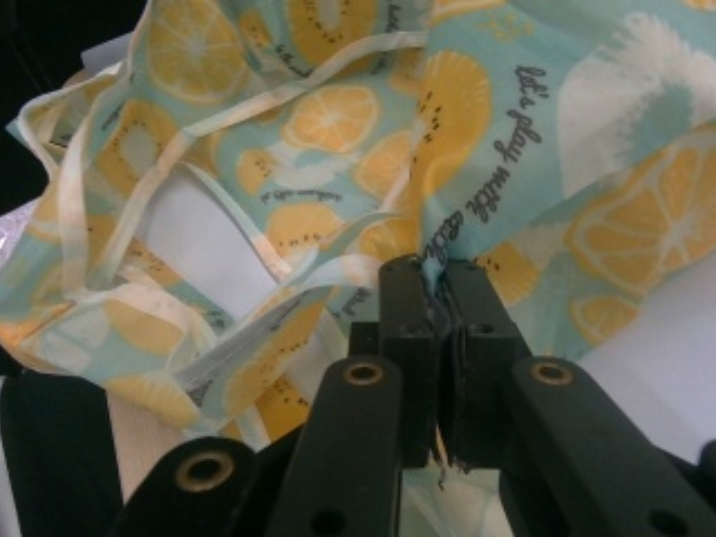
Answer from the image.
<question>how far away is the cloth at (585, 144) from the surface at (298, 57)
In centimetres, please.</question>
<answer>16.4</answer>
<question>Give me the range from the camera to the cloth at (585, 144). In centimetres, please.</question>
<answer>10.1</answer>
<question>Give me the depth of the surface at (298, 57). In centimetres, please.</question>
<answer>22.7</answer>
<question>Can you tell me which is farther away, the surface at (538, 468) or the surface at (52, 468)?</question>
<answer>surface at (52, 468)</answer>
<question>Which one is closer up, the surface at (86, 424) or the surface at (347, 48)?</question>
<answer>surface at (347, 48)</answer>
